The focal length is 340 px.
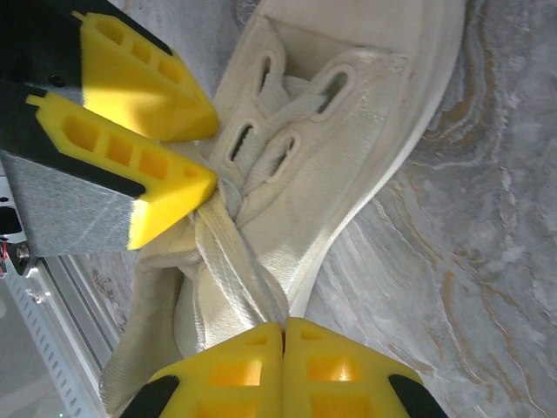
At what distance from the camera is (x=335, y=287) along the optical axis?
0.190 metres

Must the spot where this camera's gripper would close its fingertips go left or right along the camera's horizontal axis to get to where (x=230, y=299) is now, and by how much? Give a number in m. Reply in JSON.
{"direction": "left", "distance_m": 0.019}

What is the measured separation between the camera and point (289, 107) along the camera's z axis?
0.130m

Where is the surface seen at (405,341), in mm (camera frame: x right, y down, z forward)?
(64, 68, 172)

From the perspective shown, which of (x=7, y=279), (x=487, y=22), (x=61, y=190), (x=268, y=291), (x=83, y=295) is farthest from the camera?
(x=7, y=279)

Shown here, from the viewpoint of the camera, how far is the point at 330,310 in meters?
0.192

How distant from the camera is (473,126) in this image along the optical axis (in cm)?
15.1

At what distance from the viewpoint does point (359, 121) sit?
0.418 feet

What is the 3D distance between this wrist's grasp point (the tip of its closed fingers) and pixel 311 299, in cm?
10.7

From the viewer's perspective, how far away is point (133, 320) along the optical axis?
0.165m

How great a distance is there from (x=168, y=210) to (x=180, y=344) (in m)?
0.095

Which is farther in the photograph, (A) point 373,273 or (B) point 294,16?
(A) point 373,273

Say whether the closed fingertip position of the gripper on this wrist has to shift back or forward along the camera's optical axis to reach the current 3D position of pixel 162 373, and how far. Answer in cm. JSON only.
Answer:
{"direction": "back", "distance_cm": 2.7}

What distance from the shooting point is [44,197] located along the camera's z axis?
0.097 metres

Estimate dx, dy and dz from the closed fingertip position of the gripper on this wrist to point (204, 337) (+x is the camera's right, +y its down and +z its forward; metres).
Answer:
(-0.032, 0.017, 0.044)

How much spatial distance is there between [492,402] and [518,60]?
0.498 feet

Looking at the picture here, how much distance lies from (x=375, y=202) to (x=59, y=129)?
0.139 metres

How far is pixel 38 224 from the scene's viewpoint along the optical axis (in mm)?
106

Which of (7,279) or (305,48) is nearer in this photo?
(305,48)

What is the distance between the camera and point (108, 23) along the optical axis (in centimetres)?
13.1

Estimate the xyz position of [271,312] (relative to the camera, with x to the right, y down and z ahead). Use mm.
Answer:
(-3, 36, 118)

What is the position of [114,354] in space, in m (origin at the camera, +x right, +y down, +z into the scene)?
(-0.078, 0.069, 0.159)

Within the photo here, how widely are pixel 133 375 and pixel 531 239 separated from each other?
188 millimetres

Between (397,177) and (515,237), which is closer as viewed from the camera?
(515,237)

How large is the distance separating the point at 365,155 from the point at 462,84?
6.3 cm

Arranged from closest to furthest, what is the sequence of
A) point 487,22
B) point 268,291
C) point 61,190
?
point 61,190, point 268,291, point 487,22

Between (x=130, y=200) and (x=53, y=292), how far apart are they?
0.321m
